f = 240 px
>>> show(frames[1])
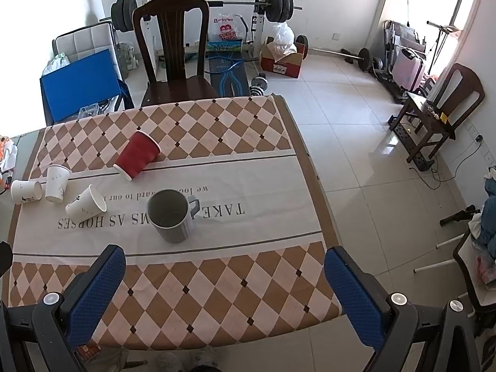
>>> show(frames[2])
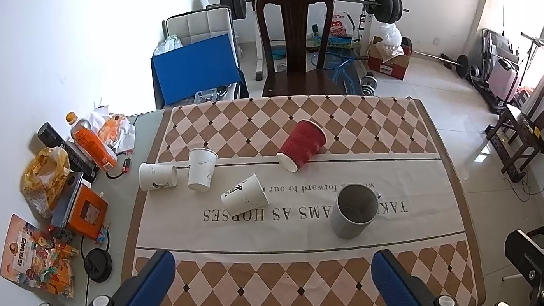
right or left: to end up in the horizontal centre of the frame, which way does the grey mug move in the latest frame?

left

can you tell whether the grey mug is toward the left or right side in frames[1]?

left

